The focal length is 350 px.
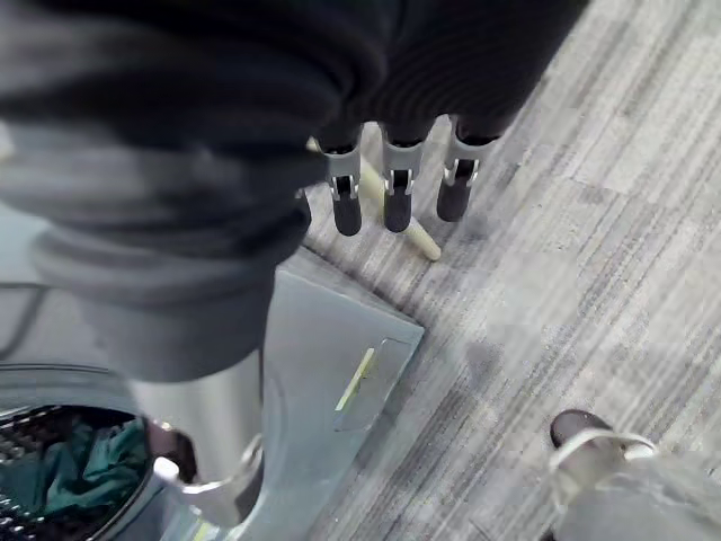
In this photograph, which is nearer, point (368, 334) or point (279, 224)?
point (279, 224)

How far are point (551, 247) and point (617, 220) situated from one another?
0.302 feet

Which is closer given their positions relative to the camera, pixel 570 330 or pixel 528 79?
pixel 528 79

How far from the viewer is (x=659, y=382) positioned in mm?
465

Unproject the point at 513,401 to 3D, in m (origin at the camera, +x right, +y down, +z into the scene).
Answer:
(0.255, 0.171, 0.536)

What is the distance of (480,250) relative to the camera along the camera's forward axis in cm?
60.1

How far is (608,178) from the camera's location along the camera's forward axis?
53.3 centimetres

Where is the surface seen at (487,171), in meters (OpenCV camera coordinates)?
(0.252, -0.204, 0.627)

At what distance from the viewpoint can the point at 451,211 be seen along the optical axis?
0.17 metres

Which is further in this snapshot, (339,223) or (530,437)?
(530,437)

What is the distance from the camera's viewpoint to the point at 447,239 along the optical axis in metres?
0.63

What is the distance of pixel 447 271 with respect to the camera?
620 mm

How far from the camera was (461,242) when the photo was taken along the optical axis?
619 millimetres

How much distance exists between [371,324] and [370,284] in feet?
0.82

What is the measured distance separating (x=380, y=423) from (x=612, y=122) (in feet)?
1.99

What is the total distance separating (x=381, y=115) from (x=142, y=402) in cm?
8.6

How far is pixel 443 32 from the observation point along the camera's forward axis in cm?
6.5
